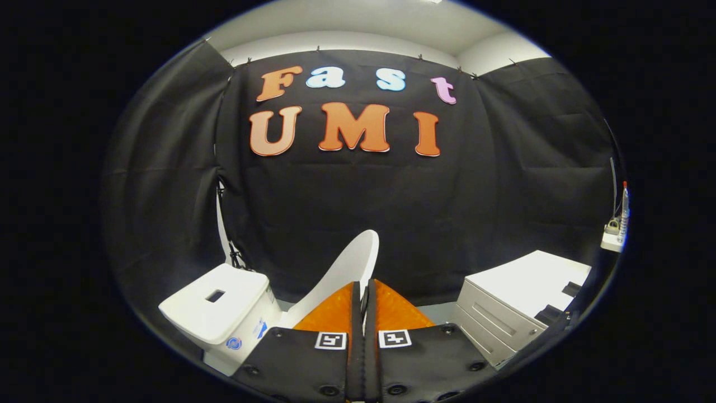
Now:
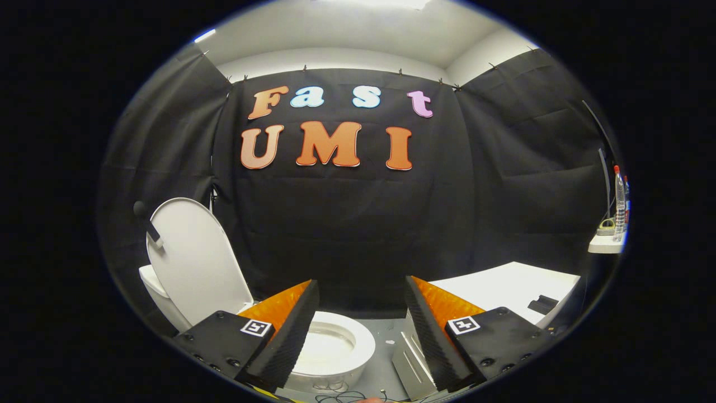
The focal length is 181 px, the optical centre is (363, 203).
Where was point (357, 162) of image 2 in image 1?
[386, 147]
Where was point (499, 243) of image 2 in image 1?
[516, 230]
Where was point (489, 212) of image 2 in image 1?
[508, 201]
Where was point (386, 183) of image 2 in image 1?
[415, 169]
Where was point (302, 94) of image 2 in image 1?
[319, 75]
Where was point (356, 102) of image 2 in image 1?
[380, 84]
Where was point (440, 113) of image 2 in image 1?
[463, 101]
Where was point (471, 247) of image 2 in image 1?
[491, 233]
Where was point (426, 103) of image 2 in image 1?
[449, 89]
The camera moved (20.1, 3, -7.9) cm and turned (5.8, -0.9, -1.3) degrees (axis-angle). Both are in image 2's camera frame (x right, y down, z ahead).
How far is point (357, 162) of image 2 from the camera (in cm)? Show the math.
Match in image 1: (386, 147)
Lens distortion: too large to triangulate
Depth ≈ 112.7 cm
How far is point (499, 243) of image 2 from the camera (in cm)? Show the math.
Match in image 1: (516, 230)
Lens distortion: too large to triangulate
Depth ≈ 112.2 cm
